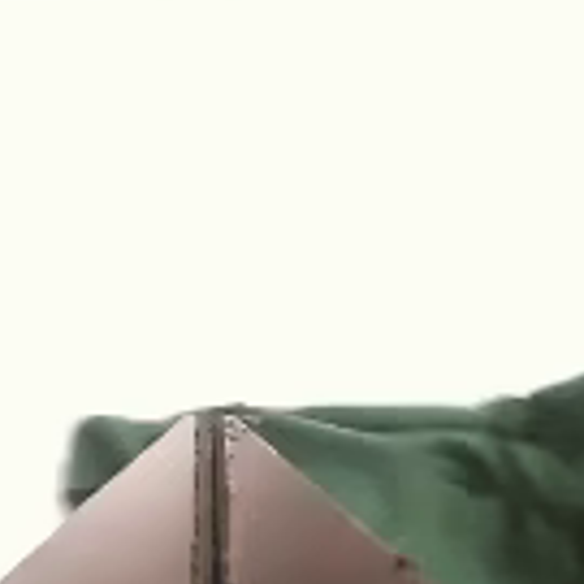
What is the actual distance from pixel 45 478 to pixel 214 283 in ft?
0.523

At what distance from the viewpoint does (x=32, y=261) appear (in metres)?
0.553

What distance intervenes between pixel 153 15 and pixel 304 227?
0.545ft

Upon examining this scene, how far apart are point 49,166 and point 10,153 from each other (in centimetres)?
2.3

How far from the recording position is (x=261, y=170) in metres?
0.665

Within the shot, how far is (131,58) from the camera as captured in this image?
636 millimetres

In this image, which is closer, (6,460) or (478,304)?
(6,460)

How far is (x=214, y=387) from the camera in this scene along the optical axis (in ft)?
1.937

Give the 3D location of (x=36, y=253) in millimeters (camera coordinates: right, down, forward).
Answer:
(-138, -21, 557)

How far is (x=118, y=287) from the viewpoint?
0.577 meters

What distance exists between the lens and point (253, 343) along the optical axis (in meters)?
0.615

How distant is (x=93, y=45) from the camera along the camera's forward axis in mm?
623

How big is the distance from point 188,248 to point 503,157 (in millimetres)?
302

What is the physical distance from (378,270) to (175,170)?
0.155m

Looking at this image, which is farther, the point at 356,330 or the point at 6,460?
the point at 356,330

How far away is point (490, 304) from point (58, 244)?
31.7cm

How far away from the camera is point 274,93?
69.5 cm

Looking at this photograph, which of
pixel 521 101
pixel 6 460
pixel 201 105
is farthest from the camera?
pixel 521 101

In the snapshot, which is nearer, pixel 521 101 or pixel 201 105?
pixel 201 105

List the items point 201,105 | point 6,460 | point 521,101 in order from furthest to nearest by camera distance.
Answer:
1. point 521,101
2. point 201,105
3. point 6,460

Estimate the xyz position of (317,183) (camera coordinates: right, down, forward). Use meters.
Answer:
(0.017, -0.071, 0.688)

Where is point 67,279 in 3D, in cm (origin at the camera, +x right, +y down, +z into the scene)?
(-12.3, -0.7, 56.1)

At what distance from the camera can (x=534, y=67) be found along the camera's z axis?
34.04 inches
